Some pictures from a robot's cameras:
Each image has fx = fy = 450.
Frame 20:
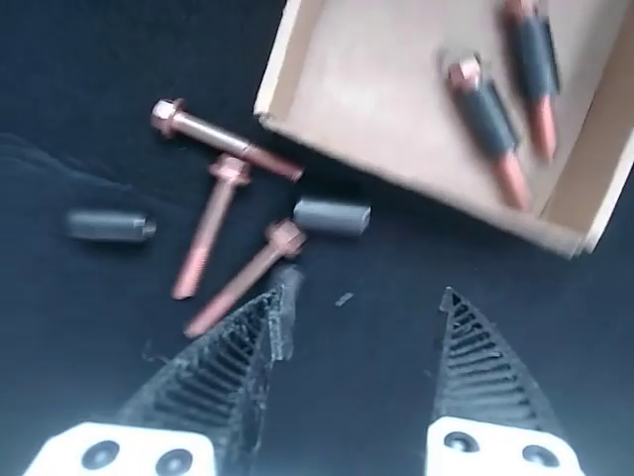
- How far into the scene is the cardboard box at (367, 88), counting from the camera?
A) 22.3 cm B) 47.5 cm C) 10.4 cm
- A
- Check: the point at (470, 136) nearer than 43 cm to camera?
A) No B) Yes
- B
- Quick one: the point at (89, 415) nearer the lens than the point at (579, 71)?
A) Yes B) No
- B
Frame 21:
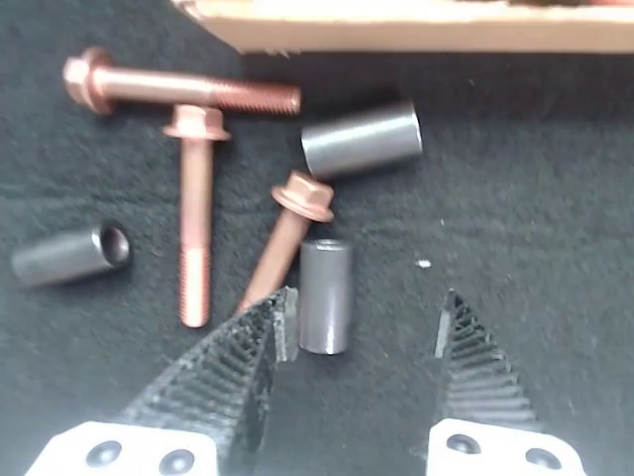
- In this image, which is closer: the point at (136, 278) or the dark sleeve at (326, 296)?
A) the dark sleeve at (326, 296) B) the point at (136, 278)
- A
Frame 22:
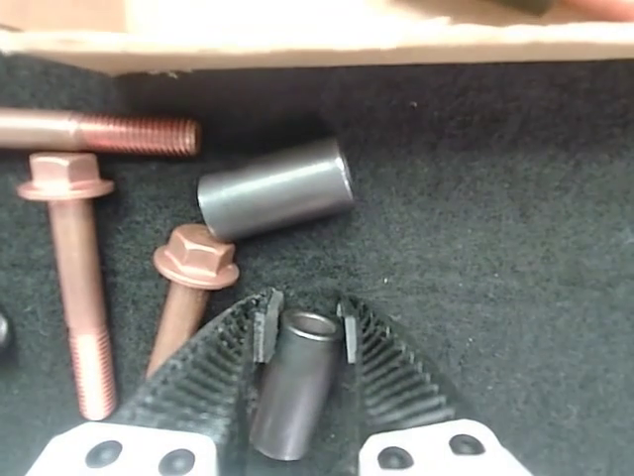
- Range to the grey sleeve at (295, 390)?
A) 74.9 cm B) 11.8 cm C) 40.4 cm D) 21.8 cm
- B
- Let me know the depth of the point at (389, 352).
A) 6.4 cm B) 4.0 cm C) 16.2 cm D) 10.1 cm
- D
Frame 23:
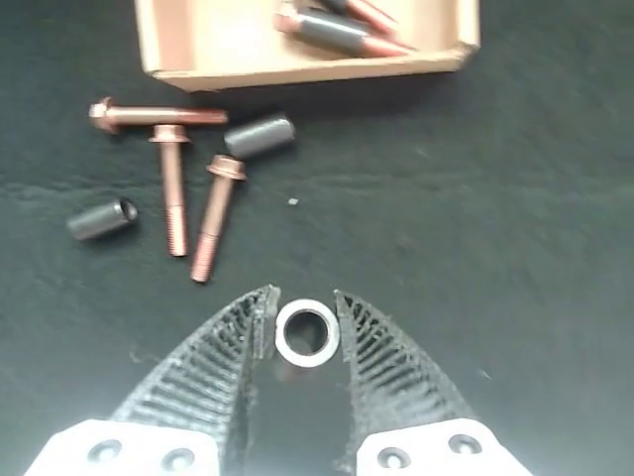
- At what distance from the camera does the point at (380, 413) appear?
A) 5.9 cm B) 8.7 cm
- B
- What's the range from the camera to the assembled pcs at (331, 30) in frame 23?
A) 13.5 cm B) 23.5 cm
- B
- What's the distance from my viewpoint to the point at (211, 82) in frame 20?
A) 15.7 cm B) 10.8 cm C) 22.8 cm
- C
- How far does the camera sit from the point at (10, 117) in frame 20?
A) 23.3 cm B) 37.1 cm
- A
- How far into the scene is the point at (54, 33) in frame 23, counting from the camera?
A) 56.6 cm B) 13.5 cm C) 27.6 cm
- C
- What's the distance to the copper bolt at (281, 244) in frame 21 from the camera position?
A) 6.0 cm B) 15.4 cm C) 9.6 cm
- B
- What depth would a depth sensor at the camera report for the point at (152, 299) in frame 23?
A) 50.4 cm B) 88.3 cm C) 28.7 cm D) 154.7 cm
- C
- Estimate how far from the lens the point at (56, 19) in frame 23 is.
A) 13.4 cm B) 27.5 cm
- B
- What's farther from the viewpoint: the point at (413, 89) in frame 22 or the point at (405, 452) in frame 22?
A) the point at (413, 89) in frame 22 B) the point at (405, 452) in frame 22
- A
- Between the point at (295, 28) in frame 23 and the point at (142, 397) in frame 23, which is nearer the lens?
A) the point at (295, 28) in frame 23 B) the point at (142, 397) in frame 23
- B
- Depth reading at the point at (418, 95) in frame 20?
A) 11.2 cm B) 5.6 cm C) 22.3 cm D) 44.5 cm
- C
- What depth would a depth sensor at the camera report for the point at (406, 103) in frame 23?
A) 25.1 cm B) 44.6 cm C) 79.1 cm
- A
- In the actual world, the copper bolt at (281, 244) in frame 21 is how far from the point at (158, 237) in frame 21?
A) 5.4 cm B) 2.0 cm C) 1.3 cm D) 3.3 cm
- A
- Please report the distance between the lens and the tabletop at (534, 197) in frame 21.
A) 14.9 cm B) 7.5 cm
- A
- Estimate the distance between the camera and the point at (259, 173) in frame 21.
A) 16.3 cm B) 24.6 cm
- A
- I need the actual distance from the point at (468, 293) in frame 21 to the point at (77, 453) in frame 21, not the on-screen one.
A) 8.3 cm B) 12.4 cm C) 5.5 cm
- B
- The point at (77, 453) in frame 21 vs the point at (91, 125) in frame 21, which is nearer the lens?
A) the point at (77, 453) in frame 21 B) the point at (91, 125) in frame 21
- A
